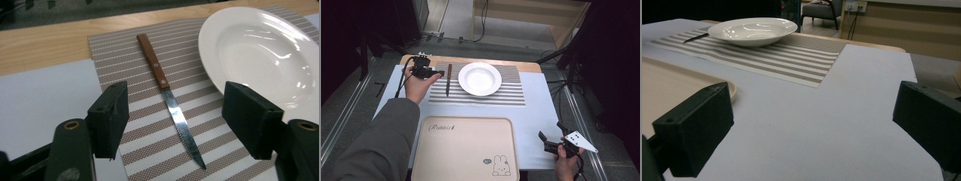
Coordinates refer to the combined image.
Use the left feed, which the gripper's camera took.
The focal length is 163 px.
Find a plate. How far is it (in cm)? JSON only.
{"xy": [260, 53], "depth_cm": 27.7}
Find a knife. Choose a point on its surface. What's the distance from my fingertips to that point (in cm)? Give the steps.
Where the fingertips would meet: pixel (174, 99), depth: about 11.2 cm
Knife: pixel (165, 90), depth: about 22.0 cm
Ahead = object depth - fingertip depth = 22.0 - 11.2 = 10.8 cm
Right of the fingertips: about -0.1 cm
Down from the fingertips: about -0.6 cm
Distance = sqrt(ahead^2 + right^2 + down^2) = sqrt(10.8^2 + (-0.1)^2 + (-0.6)^2) = 10.8 cm
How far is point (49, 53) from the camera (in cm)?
24.9
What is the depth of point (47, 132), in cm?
18.1
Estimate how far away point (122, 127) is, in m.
0.09
